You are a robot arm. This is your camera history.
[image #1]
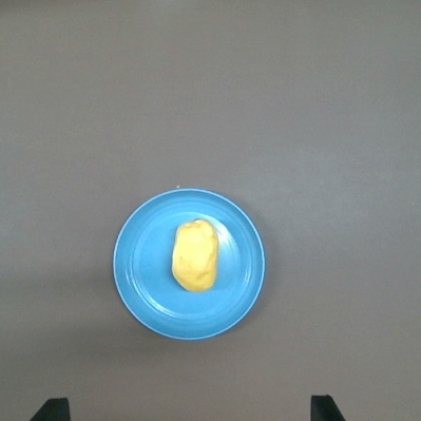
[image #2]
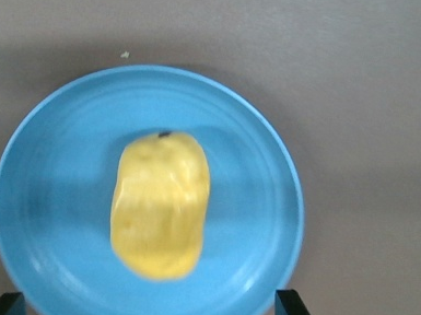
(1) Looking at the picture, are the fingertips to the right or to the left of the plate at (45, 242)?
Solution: right
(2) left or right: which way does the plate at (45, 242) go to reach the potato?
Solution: right
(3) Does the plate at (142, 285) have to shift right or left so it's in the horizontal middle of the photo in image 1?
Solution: right
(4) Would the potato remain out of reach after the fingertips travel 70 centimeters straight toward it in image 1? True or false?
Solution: false
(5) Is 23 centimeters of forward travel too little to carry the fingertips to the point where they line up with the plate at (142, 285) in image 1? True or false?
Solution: true
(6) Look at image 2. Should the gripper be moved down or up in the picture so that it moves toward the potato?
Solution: up
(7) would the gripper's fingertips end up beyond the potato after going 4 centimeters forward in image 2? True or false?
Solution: false
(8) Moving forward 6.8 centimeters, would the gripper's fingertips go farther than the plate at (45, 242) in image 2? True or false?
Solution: false
